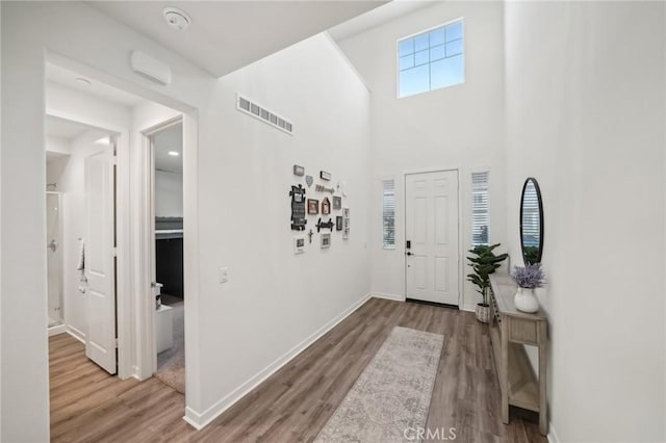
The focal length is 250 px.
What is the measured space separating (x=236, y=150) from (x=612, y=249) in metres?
2.37

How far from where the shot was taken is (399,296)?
4.79 metres

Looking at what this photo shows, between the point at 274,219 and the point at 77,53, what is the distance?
5.53ft

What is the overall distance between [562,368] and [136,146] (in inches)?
146

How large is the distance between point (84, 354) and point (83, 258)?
3.58 feet

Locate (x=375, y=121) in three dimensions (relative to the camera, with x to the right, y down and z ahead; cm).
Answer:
(84, -200, 509)

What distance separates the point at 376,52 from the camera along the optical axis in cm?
516

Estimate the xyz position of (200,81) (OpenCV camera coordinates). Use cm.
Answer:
(-97, -102, 186)

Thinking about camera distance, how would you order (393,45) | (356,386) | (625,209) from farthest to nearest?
(393,45) > (356,386) > (625,209)

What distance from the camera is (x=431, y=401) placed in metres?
2.10

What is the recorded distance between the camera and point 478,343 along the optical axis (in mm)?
3078

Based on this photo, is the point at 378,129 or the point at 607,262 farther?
the point at 378,129

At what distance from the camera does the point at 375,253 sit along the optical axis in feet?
16.7

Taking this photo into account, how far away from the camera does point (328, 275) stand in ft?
11.6

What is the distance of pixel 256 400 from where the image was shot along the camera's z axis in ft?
6.95

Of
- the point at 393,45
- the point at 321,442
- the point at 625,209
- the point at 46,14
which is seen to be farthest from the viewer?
the point at 393,45

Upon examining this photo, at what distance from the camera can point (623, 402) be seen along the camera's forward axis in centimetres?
96

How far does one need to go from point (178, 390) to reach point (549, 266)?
3179 mm

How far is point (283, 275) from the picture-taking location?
271 centimetres

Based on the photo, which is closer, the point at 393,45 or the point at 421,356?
the point at 421,356

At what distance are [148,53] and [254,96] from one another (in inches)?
35.3

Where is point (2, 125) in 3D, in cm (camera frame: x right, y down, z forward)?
(-134, -39, 104)

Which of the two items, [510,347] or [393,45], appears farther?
[393,45]
